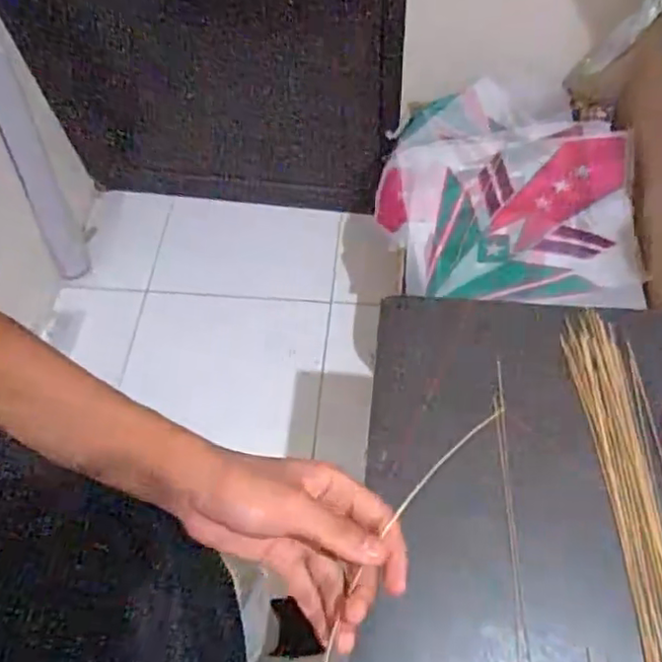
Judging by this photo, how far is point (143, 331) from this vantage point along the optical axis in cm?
171.4

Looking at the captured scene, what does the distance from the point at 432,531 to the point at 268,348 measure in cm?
107.8

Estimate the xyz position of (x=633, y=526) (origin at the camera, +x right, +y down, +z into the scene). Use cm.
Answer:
(34.1, 22.0, 71.0)

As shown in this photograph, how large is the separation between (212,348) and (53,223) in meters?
0.51

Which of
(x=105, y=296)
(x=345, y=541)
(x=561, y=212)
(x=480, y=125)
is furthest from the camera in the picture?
(x=105, y=296)

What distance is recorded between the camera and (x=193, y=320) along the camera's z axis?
1.72 m

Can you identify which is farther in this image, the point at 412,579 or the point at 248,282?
the point at 248,282

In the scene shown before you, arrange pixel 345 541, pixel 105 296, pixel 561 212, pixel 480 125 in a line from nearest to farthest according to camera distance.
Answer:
pixel 345 541, pixel 561 212, pixel 480 125, pixel 105 296

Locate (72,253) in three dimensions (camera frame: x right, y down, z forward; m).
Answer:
(-0.676, -0.205, 1.649)

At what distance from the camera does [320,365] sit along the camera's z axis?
5.429 ft

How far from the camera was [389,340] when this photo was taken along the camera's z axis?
749mm

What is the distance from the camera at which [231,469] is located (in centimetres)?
40.1

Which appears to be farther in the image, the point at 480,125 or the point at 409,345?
the point at 480,125

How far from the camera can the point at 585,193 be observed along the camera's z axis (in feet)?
3.77

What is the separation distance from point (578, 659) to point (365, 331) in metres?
1.10

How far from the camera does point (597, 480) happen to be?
2.356 ft

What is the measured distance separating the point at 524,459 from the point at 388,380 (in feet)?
0.59

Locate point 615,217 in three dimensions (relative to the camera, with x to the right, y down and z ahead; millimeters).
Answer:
(507, -203, 1110)

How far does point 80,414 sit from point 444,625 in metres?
0.42

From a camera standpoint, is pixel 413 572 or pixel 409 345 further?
pixel 409 345

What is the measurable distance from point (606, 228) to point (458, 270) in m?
0.27

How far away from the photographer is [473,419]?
2.322 ft

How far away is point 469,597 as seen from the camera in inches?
24.78
